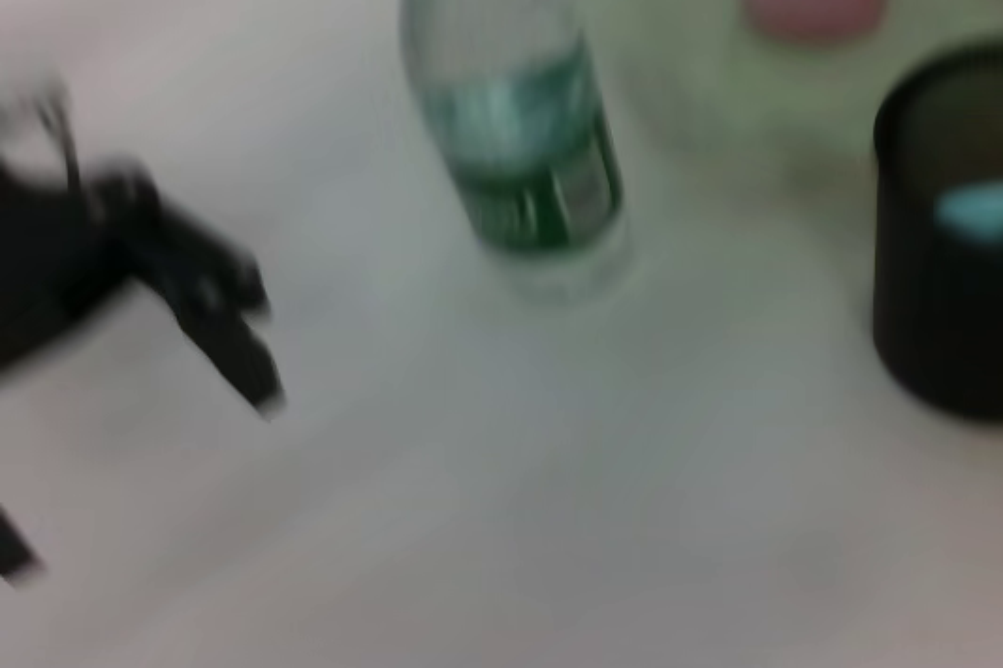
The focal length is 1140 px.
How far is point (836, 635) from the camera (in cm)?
33.0
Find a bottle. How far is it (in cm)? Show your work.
Position in the image: (514, 117)
Edges: (413, 93), (584, 39)
Apparent span = √((584 - 413)² + (93 - 39)²) = 179 px
Actual span ≈ 5.8 cm
Depth = focal length × actual span / apparent span = 1140 × 5.8 / 179 = 36.9 cm
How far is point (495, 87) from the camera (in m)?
0.353
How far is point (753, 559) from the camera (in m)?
0.347
